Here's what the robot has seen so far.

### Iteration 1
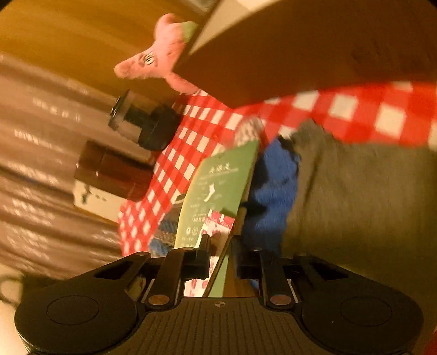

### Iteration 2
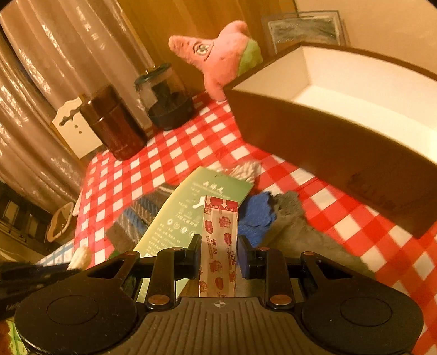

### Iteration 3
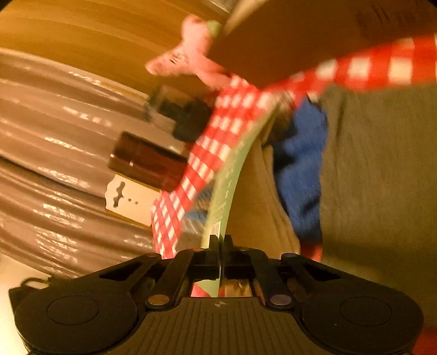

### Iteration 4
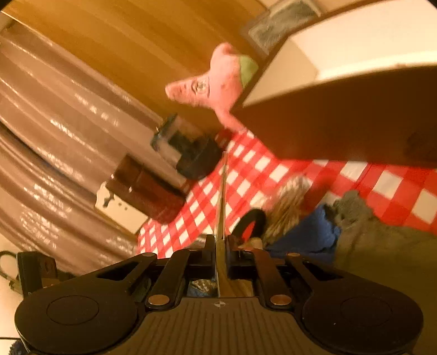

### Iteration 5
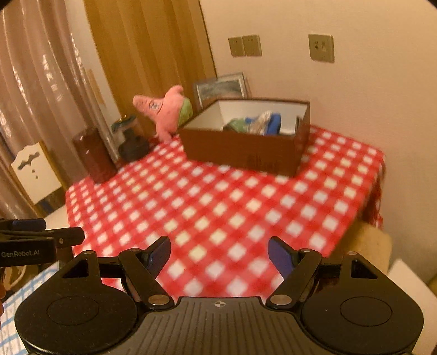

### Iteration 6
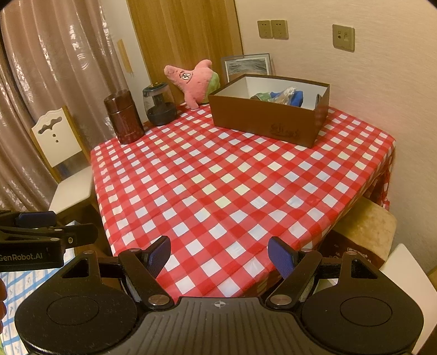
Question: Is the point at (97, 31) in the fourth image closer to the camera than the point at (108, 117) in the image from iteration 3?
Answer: Yes.

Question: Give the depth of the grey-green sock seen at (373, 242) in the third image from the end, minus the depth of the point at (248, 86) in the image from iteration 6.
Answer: -656 mm.

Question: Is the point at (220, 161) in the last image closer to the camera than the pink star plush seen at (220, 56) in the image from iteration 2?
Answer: No.

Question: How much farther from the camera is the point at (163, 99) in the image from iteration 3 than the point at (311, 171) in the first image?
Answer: 317 mm.

